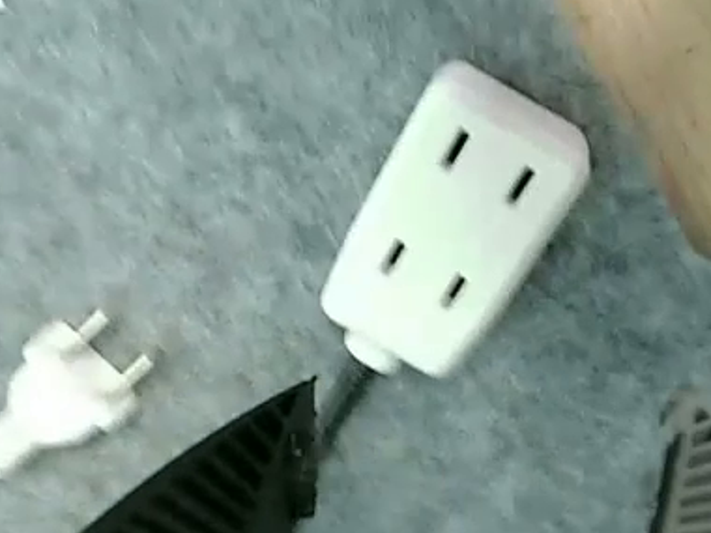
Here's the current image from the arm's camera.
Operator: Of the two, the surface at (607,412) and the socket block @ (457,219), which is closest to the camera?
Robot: The socket block @ (457,219).
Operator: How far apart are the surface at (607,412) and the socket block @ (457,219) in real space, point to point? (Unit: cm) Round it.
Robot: 5 cm.
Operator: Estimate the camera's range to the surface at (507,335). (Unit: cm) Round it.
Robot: 17 cm.
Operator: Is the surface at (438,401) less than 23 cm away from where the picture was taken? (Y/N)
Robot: Y.
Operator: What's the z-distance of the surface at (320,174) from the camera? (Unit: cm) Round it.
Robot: 16 cm.
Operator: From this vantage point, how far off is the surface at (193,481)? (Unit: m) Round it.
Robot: 0.10 m.
